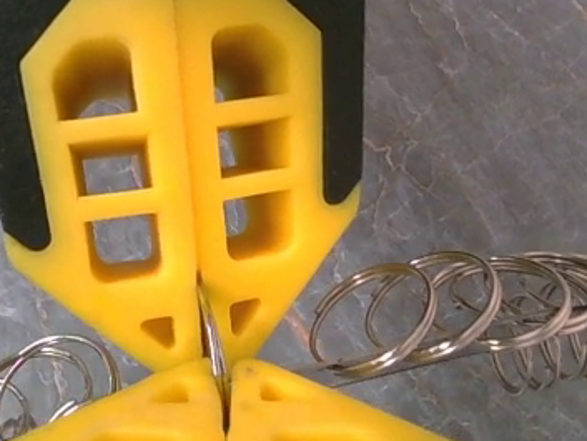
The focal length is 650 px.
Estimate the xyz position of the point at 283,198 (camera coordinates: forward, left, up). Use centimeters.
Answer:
(10.0, 0.2, 0.3)

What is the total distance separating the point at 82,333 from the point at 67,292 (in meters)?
0.215

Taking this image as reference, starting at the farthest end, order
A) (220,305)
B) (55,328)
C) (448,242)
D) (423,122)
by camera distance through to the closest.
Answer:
(423,122), (448,242), (55,328), (220,305)

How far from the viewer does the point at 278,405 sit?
79 millimetres

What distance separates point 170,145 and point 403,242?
0.252 meters

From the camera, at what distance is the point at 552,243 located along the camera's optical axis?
0.337 m

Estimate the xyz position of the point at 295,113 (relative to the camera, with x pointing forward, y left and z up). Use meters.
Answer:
(0.092, 0.000, 0.015)

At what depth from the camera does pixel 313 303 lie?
1.019ft

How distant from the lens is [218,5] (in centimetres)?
8.2

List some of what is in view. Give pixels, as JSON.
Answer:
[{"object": "keyring", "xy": [474, 320]}]

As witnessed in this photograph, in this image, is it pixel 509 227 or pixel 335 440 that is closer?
pixel 335 440

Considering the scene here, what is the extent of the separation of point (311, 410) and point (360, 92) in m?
0.044

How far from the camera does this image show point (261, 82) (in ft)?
0.329

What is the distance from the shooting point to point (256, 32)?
0.286 ft

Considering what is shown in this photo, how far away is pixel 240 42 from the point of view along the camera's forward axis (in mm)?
91

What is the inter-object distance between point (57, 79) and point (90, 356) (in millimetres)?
230

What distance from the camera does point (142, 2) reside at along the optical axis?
0.079m

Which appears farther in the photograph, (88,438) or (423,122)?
(423,122)
